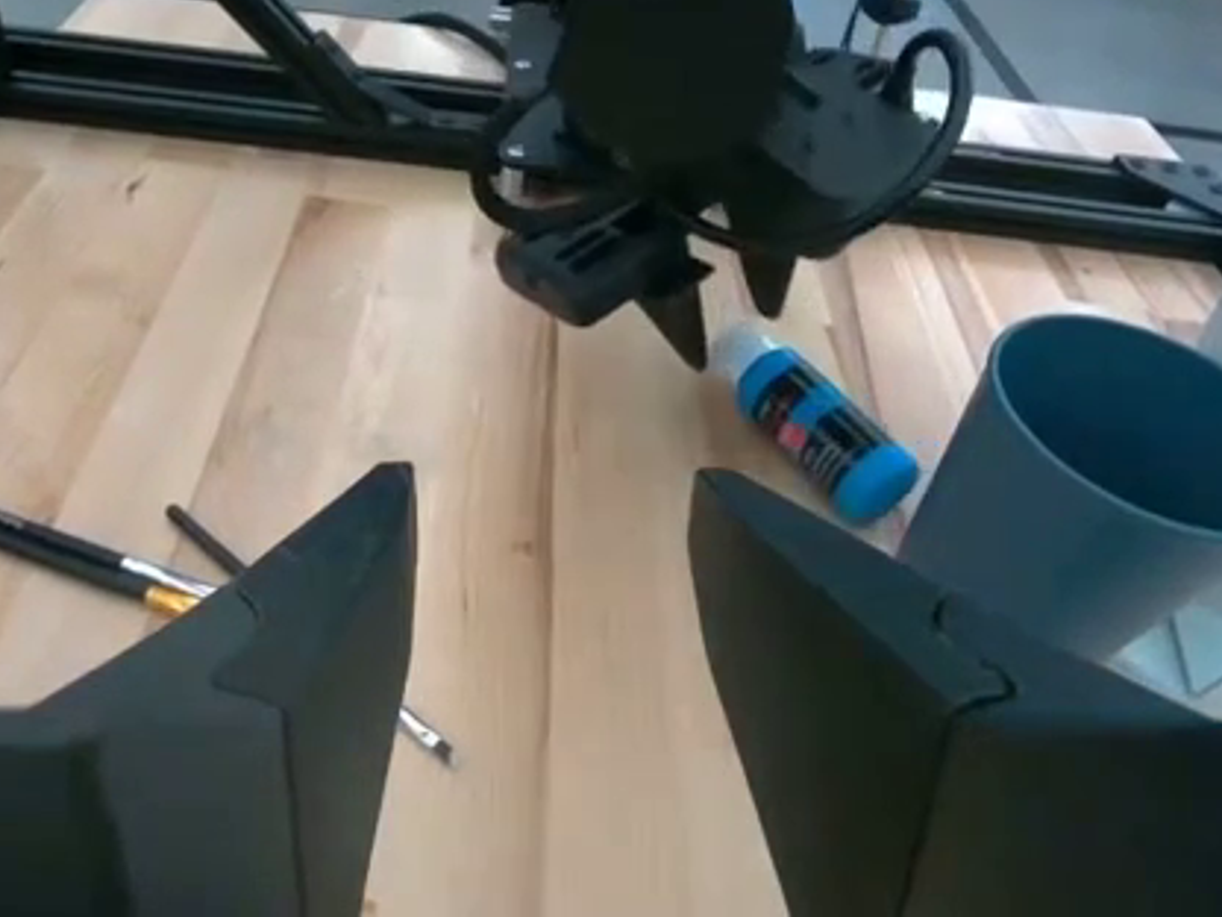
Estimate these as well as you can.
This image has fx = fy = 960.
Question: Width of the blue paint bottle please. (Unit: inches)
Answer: 1.2 inches.

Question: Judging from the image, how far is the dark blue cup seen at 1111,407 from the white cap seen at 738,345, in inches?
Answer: 6.6 inches.

